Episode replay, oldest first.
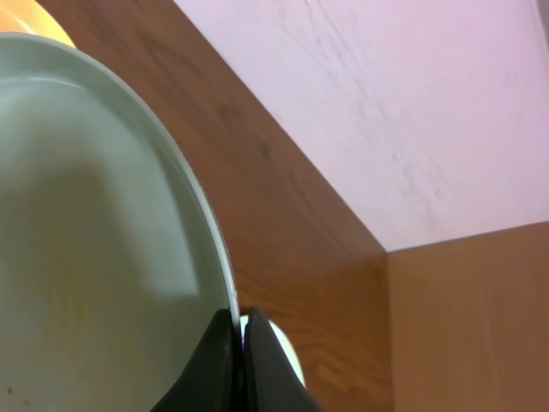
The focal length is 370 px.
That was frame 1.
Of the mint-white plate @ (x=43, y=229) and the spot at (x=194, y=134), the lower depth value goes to the mint-white plate @ (x=43, y=229).
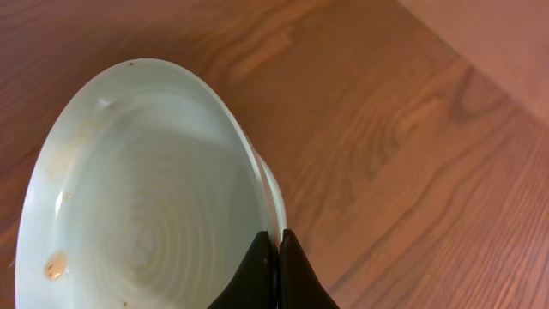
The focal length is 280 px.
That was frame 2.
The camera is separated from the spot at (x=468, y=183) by 31.6 centimeters.
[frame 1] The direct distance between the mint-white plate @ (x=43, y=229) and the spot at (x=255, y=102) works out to 50.7 centimeters.
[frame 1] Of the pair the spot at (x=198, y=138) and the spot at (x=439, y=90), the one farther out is the spot at (x=439, y=90).
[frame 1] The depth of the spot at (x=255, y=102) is 59.5 centimeters.
